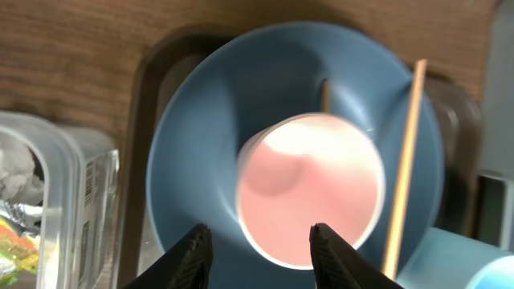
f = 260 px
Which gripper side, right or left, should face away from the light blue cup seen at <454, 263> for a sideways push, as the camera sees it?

Left

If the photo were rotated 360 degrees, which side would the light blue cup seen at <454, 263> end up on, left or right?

Right

